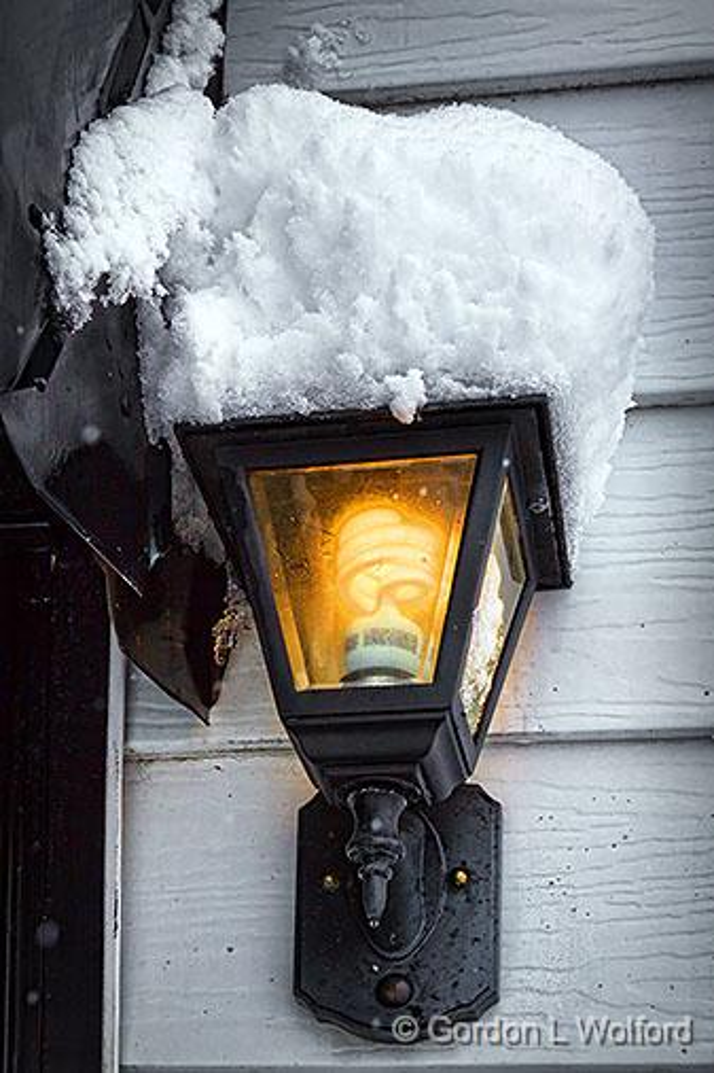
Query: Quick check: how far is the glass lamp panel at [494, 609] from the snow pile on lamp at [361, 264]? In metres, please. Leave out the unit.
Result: 0.161
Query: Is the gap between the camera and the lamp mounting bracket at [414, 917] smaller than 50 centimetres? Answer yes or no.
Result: No.
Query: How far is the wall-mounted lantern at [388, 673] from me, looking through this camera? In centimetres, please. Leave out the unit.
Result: 119.4
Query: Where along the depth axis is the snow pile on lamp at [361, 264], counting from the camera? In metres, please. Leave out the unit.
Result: 1.233
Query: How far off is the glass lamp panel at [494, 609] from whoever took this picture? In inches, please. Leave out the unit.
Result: 49.7
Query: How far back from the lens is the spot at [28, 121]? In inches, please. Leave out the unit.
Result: 46.0
